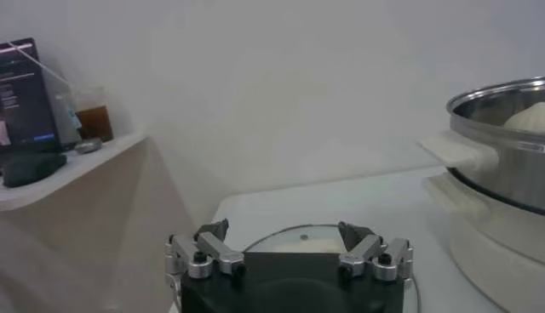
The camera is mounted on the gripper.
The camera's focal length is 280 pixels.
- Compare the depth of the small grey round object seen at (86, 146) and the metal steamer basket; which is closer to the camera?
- The metal steamer basket
